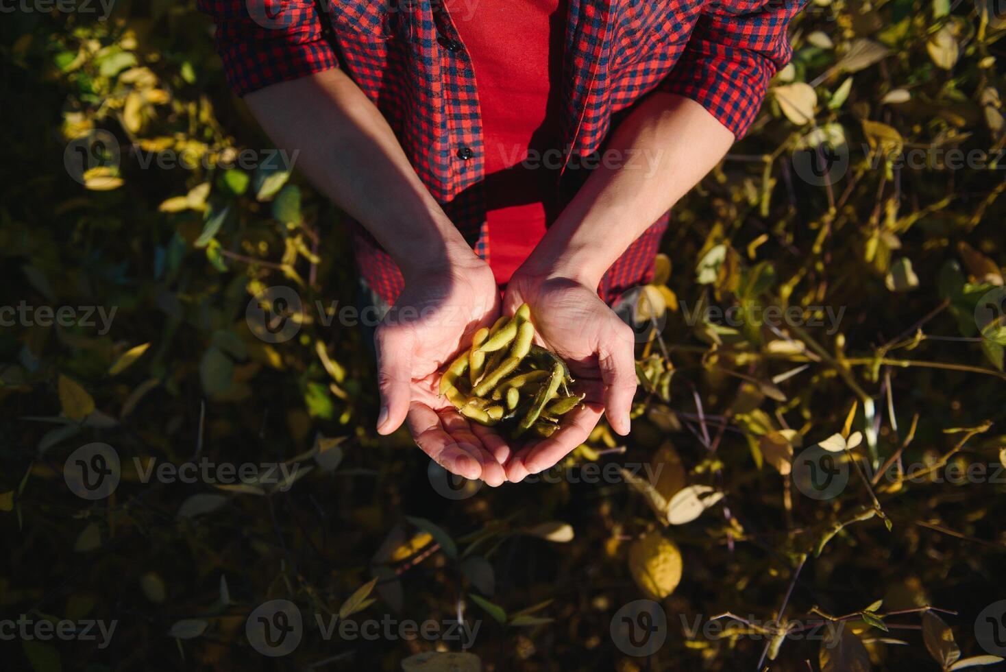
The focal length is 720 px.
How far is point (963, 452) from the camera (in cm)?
69.6
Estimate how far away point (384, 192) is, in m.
0.496
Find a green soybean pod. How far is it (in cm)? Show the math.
Location: (543, 396)
Endpoints: (523, 428), (561, 366)
Size in pixels = sqrt((561 - 523)^2 + (428 - 366)^2) = 73 px
Physical size ≈ 5.0 cm
Depth = focal length * physical size / size in pixels = 720 * 5.0 / 73 = 49.3 cm
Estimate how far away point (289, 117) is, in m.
0.502
